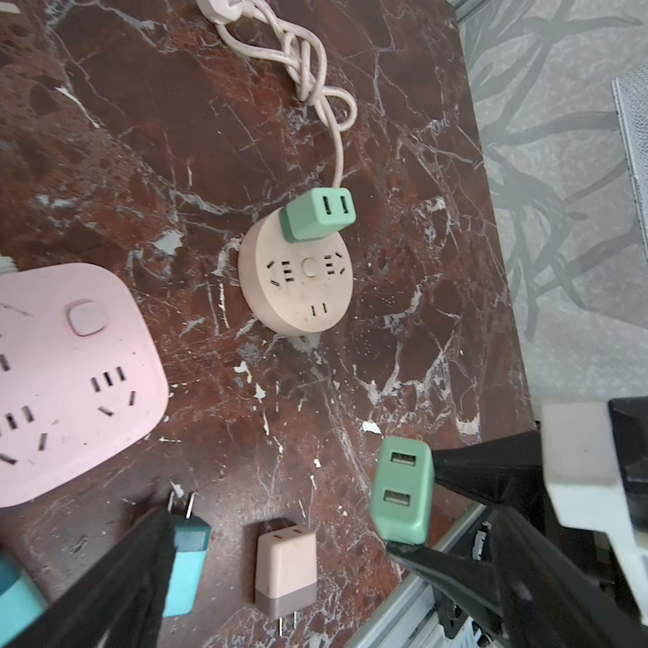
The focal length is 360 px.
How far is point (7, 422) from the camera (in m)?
0.169
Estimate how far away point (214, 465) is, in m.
0.260
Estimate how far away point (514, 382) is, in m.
0.606
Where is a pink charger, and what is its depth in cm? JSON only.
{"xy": [285, 566], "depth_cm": 25.9}
